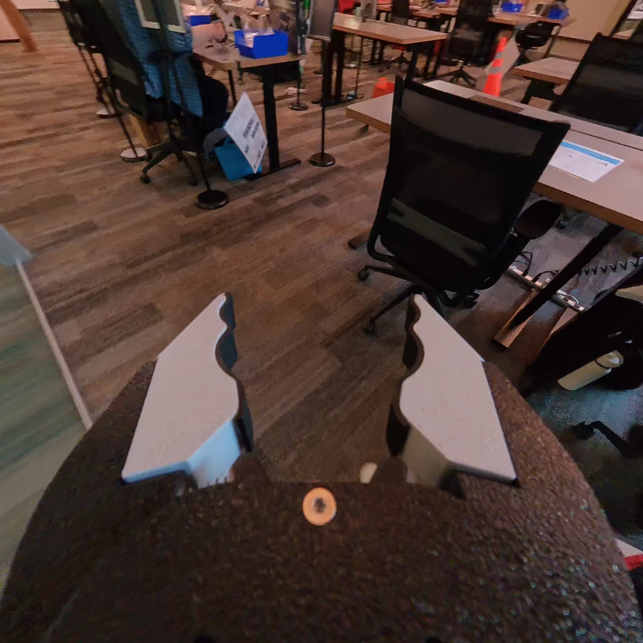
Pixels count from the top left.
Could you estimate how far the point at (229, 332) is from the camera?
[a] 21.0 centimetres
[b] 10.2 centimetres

b

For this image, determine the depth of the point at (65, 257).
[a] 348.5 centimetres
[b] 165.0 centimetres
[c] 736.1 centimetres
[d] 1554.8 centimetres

b

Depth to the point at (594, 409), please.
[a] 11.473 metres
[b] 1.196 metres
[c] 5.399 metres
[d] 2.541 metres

b

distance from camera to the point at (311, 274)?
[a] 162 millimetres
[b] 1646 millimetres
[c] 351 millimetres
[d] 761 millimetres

b

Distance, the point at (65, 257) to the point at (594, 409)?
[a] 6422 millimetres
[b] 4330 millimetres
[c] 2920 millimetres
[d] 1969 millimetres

c

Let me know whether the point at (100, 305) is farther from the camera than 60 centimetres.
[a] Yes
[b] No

a

